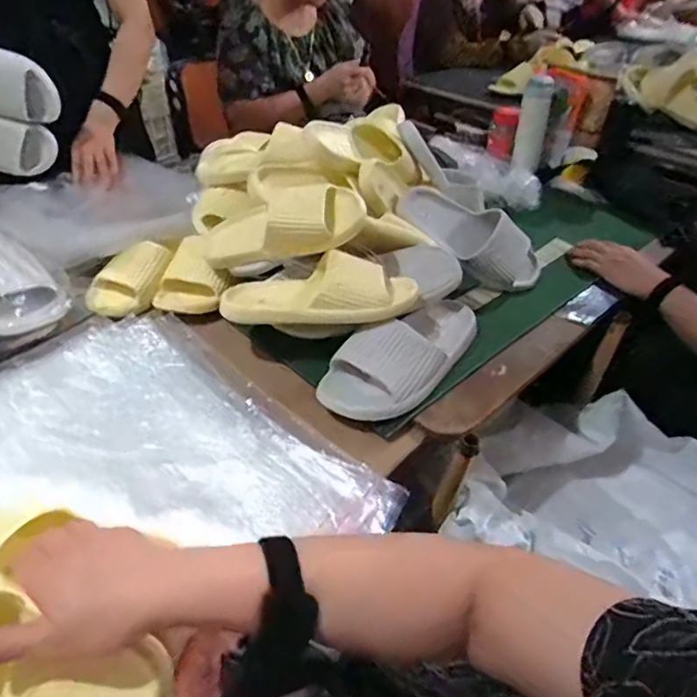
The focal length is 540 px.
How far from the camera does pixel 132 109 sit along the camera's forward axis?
1.28 meters

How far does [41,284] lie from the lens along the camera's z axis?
734 mm

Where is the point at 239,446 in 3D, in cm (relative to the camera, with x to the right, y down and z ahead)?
(-11.4, 10.2, 57.8)

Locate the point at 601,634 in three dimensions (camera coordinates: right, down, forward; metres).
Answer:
(0.137, 0.155, 0.299)

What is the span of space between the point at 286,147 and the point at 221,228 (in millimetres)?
192

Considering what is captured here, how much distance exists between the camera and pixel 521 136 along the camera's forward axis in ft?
4.42

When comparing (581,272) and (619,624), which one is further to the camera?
(581,272)

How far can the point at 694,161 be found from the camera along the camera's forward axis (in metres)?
1.35

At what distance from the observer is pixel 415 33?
2.32 m

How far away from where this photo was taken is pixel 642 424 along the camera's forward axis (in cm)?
97.7

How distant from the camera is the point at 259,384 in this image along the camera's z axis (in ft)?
2.52

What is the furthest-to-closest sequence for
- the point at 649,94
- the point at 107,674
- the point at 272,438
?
1. the point at 649,94
2. the point at 272,438
3. the point at 107,674

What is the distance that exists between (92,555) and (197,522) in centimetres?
14.4

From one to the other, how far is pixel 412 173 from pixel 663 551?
735mm

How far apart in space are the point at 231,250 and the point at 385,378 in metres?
0.30

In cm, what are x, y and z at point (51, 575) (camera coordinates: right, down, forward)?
(-19.5, 14.9, 36.9)

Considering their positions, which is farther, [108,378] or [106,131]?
[106,131]

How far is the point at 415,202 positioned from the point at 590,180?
29.17 inches

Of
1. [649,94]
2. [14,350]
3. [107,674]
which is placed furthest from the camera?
[649,94]

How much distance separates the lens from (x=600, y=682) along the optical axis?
289 mm

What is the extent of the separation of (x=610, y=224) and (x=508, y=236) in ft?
1.47

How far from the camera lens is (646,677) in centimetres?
27.3
